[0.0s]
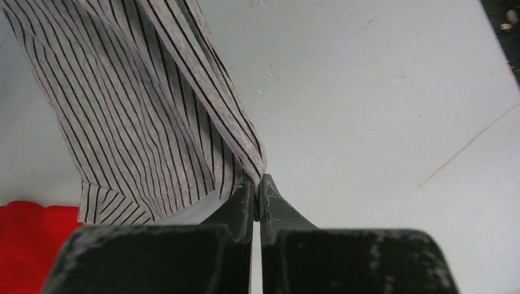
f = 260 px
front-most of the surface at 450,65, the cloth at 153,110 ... The surface at 450,65
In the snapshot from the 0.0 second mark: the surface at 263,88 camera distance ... 17.6 cm
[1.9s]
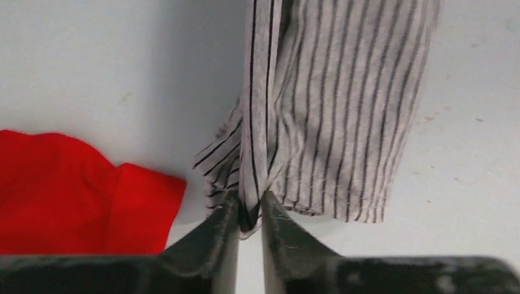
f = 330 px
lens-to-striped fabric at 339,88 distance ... 14.6 cm
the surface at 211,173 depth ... 16.4 cm
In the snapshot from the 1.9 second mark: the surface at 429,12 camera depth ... 14.4 cm
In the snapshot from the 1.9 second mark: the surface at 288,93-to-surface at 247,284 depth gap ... 6.2 cm
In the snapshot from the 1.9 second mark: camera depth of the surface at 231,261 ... 9.8 cm
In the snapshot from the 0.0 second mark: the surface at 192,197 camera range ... 21.1 cm
